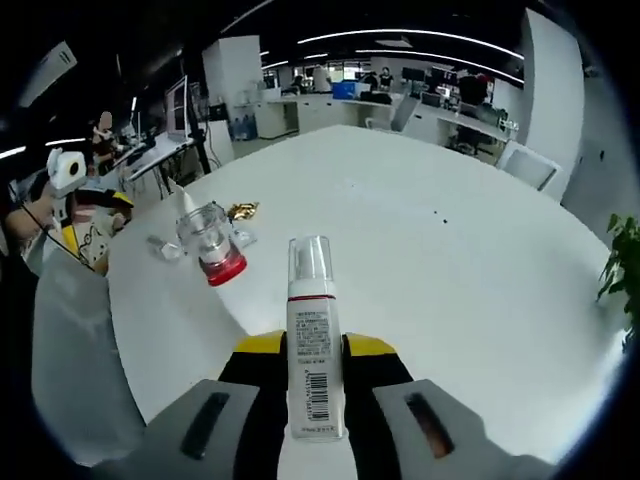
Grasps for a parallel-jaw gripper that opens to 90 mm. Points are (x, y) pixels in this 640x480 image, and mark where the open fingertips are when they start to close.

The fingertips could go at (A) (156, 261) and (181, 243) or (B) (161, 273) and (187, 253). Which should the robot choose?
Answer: A

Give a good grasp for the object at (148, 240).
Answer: [[151, 263], [170, 238]]

